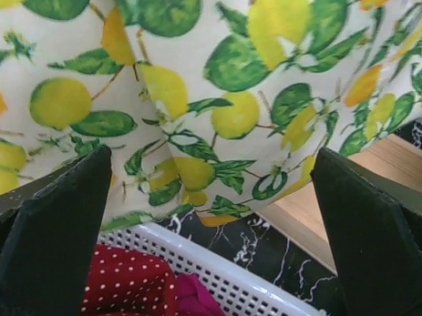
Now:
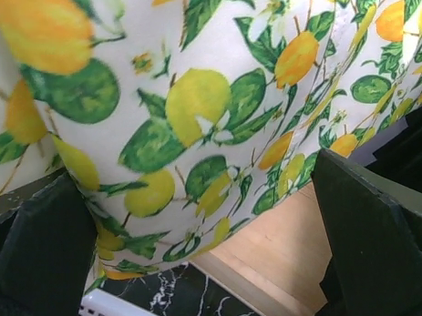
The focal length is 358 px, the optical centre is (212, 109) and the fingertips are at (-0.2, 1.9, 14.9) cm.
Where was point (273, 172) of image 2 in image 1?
[361, 111]
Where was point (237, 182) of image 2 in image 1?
[323, 117]
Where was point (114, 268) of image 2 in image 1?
[208, 211]
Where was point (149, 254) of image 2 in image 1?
[239, 186]
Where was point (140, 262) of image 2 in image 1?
[232, 198]
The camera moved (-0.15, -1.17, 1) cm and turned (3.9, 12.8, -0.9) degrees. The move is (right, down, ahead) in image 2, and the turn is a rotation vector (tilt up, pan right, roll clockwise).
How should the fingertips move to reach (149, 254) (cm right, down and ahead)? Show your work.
Same point in image 1: (239, 186)
Lens distortion: small
With the camera's turn undone = (239, 186) rotated by (-3.9, -12.8, 0.9) degrees = (157, 213)
Disparity in y = 213 - 254 = -41 px
Pixels from centre = 213 - 109 = 104 px
Depth = (focal length * move down - pixels from centre * move ahead) / disparity = (358 * (-1.17) - 104 * 1) / (-41) = (-418.86 - 104) / (-41) = -522.86 / (-41) = 12.8 cm
Right of the camera = (x - centre x) * depth / focal length = (149 - 212) * 12.8 / 358 = -2.3 cm
Down from the camera = (y - centre y) * depth / focal length = (254 - 109) * 12.8 / 358 = 5.2 cm
Offset = (right, down, depth) - fingertips = (-2.3, 5.2, 12.8) - (-0.2, 1.9, 14.9) = (-2.1, 3.3, -2.1) cm
Between the fingers? maybe
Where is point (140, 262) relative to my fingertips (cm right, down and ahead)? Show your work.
Same point in image 1: (232, 198)
Lens distortion: small
With the camera's turn undone = (232, 198) rotated by (-3.9, -12.8, 0.9) degrees = (149, 225)
Disparity in y = 225 - 262 = -37 px
Pixels from centre = 225 - 109 = 116 px
Depth = (focal length * move down - pixels from centre * move ahead) / disparity = (358 * (-1.17) - 116 * 1) / (-37) = (-418.86 - 116) / (-37) = -534.86 / (-37) = 14.5 cm
Right of the camera = (x - centre x) * depth / focal length = (140 - 212) * 14.5 / 358 = -2.9 cm
Down from the camera = (y - centre y) * depth / focal length = (262 - 109) * 14.5 / 358 = 6.2 cm
Offset = (right, down, depth) - fingertips = (-2.9, 6.2, 14.5) - (-0.2, 1.9, 14.9) = (-2.7, 4.3, -0.4) cm
Between the fingers? no
